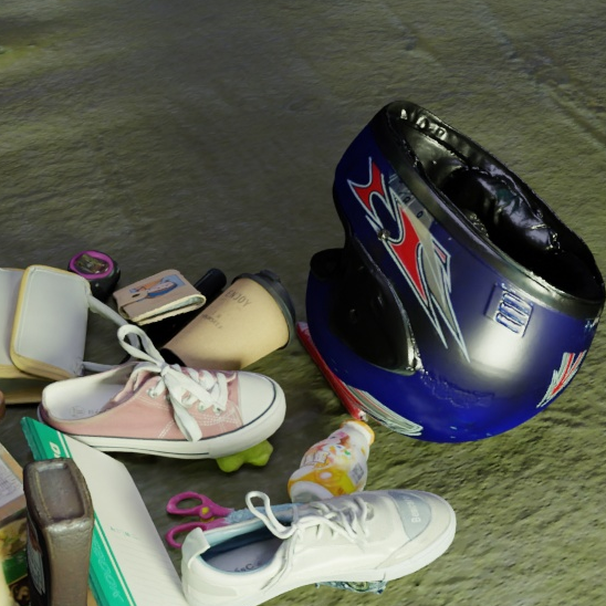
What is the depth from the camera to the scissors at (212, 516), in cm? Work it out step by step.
Edges: (166, 543), (247, 509)
True size across the view: about 8.0 cm
Size in pixels = sqrt((247 - 166)^2 + (543 - 509)^2) = 88 px
Focal length: about 1010 px
Depth = focal length * true size / size in pixels = 1010 * 8.0 / 88 = 91.8 cm
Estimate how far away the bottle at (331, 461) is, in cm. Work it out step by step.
Edges: (290, 499), (374, 436)
True size across the view: about 10.0 cm
Size in pixels = sqrt((374 - 290)^2 + (499 - 436)^2) = 105 px
Depth = focal length * true size / size in pixels = 1010 * 10.0 / 105 = 96.2 cm
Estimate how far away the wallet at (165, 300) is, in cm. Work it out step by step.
Edges: (116, 309), (193, 285)
True size across the view: about 8.8 cm
Size in pixels = sqrt((193 - 116)^2 + (309 - 285)^2) = 81 px
Depth = focal length * true size / size in pixels = 1010 * 8.8 / 81 = 109.7 cm
